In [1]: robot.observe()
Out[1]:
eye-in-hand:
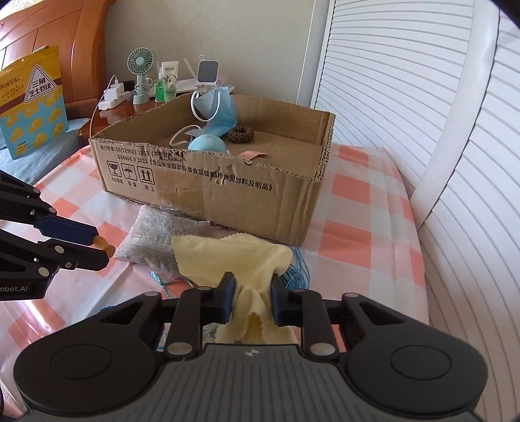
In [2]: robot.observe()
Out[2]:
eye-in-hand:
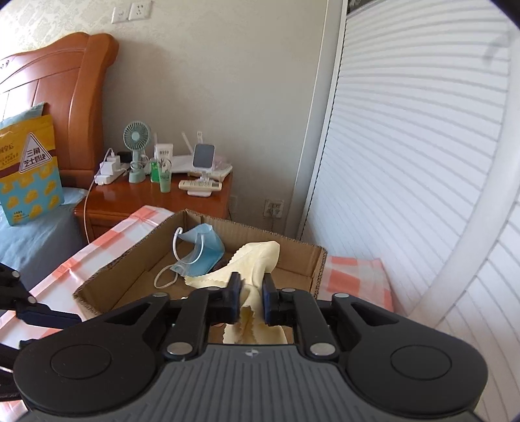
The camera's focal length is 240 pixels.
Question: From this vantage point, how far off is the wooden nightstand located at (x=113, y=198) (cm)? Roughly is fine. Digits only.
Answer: 66

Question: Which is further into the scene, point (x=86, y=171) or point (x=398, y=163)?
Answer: point (x=86, y=171)

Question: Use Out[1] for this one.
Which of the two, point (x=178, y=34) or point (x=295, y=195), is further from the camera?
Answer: point (x=178, y=34)

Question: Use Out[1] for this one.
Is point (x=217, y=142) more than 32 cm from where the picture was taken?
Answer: no

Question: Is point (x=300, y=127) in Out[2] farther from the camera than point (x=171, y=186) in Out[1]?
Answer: yes

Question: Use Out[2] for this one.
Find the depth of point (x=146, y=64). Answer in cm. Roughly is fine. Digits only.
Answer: 71

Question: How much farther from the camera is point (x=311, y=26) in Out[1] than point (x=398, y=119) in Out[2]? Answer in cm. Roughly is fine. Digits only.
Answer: 29

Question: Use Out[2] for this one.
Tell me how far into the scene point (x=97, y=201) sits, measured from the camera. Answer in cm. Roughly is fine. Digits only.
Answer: 63

